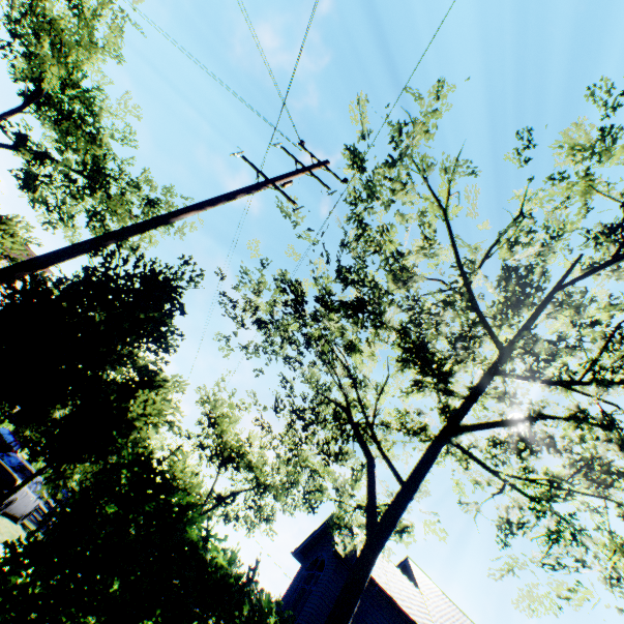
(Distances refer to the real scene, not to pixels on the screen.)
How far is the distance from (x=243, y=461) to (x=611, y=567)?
3608 centimetres

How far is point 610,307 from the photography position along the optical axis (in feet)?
24.0

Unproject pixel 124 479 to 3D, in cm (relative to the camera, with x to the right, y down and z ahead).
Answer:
(-351, 313, 618)

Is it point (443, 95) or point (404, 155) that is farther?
point (443, 95)

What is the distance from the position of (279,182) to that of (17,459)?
47.9 feet

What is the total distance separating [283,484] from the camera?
3846 centimetres

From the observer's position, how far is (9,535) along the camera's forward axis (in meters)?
11.6

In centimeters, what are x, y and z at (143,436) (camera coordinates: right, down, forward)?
(-618, 453, 1207)

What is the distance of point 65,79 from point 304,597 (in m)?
29.8

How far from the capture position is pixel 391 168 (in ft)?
30.1

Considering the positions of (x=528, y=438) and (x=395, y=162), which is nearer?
(x=528, y=438)

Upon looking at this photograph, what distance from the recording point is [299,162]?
9970 mm

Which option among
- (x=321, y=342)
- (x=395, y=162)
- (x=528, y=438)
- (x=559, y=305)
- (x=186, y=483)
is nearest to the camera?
(x=559, y=305)

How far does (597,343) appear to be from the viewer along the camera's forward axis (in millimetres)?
8564

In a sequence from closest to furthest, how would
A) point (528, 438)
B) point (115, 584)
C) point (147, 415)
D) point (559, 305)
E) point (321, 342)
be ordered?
point (115, 584), point (559, 305), point (528, 438), point (321, 342), point (147, 415)

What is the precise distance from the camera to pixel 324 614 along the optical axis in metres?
14.2

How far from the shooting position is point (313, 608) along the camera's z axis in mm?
14157

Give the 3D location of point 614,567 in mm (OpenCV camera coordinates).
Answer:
(7227, 6110, 8002)

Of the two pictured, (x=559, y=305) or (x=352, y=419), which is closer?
(x=559, y=305)

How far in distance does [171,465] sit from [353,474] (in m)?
44.3

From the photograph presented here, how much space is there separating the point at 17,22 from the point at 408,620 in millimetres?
33734

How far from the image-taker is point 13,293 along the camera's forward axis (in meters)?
6.39

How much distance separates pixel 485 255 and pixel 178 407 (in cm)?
1335
